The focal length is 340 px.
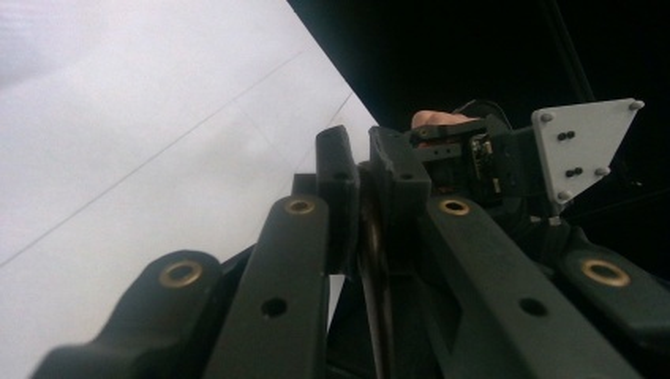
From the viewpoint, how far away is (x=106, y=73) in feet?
0.773

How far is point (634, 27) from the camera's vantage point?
38.96 inches

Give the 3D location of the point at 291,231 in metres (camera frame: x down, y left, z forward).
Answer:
(0.009, 0.009, 0.072)

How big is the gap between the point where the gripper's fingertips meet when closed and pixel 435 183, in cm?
16.4

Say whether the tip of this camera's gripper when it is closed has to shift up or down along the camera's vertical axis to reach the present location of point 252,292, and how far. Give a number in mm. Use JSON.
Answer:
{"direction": "down", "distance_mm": 22}

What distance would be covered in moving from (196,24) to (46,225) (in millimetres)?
232

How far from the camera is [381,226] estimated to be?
0.091 metres

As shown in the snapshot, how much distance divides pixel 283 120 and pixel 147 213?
19.1cm

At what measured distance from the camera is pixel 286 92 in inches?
15.72

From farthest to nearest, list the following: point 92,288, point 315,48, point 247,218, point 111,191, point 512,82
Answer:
1. point 512,82
2. point 315,48
3. point 247,218
4. point 111,191
5. point 92,288

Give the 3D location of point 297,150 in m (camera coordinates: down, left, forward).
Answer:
(-0.042, 0.040, 0.374)

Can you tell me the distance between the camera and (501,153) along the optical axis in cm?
23.7

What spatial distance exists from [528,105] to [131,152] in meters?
1.244

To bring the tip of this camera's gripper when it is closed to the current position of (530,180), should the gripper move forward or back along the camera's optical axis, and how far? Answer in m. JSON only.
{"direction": "forward", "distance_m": 0.114}

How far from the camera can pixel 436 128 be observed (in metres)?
0.240

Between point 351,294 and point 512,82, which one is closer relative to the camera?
point 351,294

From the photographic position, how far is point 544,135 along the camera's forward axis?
0.673 feet

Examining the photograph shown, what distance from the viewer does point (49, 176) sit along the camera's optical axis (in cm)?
18.7

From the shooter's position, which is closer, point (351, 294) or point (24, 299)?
point (24, 299)

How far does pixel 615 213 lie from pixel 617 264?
1503 mm

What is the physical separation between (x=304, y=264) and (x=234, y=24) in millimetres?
381

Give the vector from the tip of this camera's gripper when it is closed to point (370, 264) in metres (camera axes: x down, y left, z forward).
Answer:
(0.024, -0.004, -0.020)

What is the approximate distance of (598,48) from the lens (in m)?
1.036

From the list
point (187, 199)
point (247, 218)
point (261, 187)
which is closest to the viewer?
point (187, 199)

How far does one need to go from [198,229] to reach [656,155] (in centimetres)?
143.8

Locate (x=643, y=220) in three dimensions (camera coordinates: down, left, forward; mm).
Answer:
(108, -1096, 1208)

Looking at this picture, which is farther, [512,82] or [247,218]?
[512,82]
